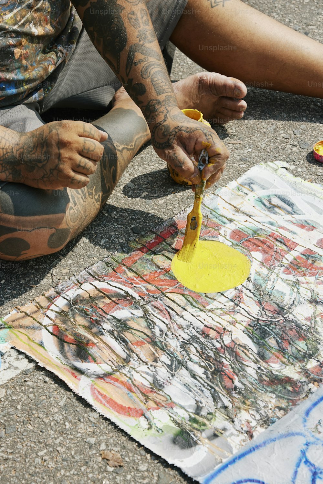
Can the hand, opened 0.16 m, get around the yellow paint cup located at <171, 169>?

Yes

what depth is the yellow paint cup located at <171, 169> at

About 1.215 m

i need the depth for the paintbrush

About 1.060 m

